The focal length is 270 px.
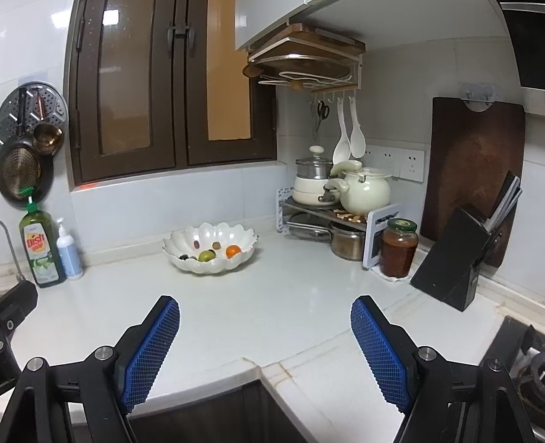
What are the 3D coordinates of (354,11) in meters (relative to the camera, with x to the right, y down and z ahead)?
(0.191, -0.483, 0.455)

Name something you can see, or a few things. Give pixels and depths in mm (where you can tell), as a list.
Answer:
- pot rack (331, 208): 825 mm
- jar (399, 247): 626 mm
- knife block (460, 264): 480 mm
- gas hob (543, 381)

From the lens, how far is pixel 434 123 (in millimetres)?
586

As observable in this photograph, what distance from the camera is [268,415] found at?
0.418 m

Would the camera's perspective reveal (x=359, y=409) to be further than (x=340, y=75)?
No

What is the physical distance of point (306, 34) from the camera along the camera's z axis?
1.750 ft

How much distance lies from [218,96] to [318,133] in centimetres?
38.5

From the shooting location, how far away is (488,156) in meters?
0.468

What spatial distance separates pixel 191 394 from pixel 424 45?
97.9cm

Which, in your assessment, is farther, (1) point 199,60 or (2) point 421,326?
(1) point 199,60

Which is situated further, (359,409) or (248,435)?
(248,435)

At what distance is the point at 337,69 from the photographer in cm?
65.3

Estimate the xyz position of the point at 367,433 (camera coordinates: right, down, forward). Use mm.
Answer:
(132, 287, 261)

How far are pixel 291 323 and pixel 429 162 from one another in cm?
56.7

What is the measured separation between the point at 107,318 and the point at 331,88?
2.990ft

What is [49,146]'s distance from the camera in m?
0.539

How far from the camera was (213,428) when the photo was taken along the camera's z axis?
405 millimetres

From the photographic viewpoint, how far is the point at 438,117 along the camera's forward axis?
56.8 centimetres
